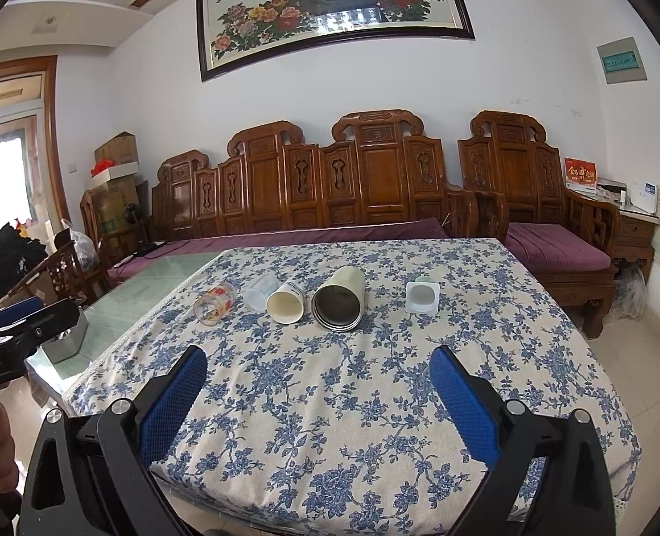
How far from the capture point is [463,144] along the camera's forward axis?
132.2 centimetres

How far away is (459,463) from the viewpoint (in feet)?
0.73

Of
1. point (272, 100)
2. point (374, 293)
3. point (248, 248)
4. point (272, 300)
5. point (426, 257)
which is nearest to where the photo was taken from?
point (272, 300)

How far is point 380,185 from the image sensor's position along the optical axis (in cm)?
148.2

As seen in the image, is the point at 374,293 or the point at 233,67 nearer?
the point at 374,293

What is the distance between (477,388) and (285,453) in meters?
0.28

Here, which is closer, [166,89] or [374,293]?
[374,293]

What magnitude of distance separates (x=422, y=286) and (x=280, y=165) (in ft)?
4.49

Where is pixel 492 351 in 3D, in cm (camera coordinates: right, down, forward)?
(26.6, 13.3, 37.4)

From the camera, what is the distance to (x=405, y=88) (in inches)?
51.67

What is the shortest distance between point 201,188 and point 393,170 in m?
1.31

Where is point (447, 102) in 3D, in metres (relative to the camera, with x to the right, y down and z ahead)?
(0.692, -0.963, 1.287)

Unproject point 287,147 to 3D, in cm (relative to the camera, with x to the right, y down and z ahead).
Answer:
(-25.5, -73.8, 155.7)

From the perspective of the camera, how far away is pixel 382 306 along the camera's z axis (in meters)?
0.55

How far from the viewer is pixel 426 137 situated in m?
1.36

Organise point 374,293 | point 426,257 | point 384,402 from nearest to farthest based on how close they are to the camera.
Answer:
1. point 384,402
2. point 374,293
3. point 426,257

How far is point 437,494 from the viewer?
19.4 centimetres

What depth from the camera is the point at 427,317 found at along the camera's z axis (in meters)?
0.49

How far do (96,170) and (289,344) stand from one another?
231.6 cm

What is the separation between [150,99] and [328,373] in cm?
247.2

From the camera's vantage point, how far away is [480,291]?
54.1 cm

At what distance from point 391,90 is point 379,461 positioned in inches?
66.53

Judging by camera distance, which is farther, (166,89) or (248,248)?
(166,89)
